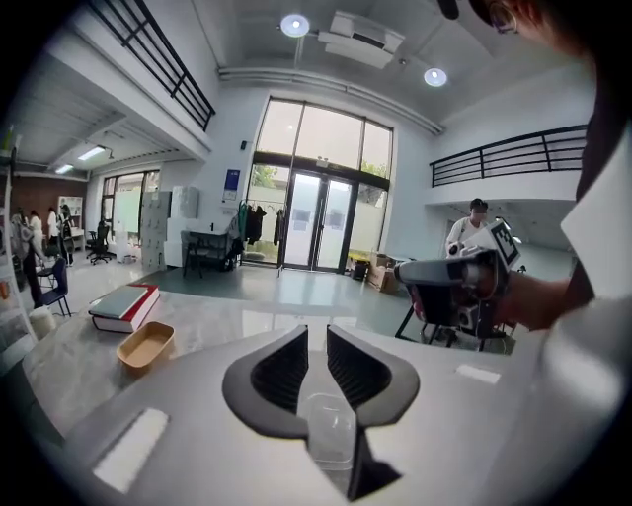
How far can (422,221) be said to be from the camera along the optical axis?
3688mm

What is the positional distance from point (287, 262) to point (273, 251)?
1.486 feet

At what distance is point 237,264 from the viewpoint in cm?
318.8

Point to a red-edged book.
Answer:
[141, 312]

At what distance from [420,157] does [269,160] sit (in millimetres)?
4120

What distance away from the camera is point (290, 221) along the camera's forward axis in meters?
3.477

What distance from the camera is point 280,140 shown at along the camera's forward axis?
3.031 m

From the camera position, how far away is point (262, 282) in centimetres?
264.7

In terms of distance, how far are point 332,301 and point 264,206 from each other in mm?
2427

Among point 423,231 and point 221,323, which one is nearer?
point 221,323

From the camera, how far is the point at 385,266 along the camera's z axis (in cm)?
328.5

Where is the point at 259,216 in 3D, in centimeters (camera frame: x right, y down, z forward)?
(-117.9, -73.0, 292.0)

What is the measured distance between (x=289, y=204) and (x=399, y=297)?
320.4 cm

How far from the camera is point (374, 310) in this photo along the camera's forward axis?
7.310 ft

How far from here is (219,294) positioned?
193.0 cm

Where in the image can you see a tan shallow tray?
(145, 345)

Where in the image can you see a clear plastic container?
(330, 427)

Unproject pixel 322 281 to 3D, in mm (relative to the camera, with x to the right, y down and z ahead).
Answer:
(132, 633, 3210)

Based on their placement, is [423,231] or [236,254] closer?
[236,254]

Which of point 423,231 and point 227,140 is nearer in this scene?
point 227,140
